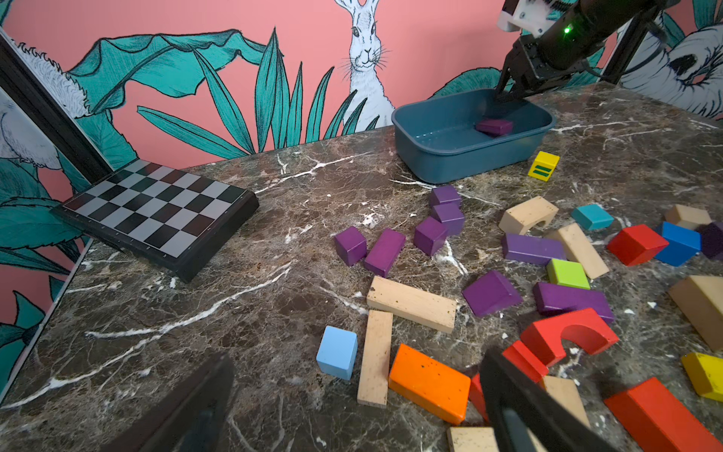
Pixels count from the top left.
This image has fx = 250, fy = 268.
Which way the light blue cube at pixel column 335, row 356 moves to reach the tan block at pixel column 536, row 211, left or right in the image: right.
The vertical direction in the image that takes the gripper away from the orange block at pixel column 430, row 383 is up.
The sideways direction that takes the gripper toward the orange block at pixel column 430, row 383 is right.
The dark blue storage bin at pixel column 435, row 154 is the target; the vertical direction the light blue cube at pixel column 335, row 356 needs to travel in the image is up.
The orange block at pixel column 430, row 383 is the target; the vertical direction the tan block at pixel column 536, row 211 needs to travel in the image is down.
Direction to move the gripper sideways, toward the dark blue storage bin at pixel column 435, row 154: right.
